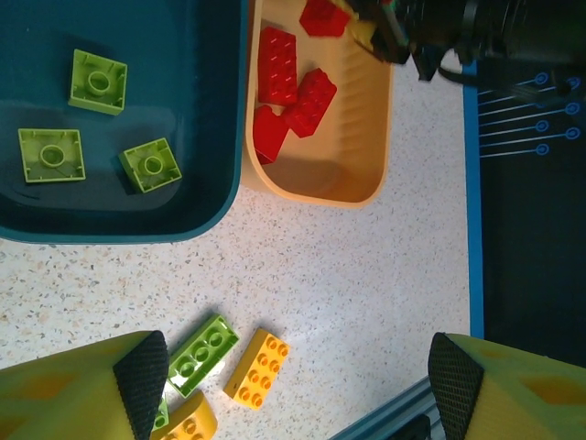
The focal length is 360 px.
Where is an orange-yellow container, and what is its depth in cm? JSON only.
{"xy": [334, 167], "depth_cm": 39.4}
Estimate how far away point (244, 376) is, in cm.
31.5
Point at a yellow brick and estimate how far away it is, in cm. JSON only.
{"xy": [251, 380], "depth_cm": 31.3}
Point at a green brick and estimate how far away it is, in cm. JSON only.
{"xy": [98, 77], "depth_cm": 23.5}
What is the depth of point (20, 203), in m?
0.22
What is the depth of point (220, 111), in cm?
26.9
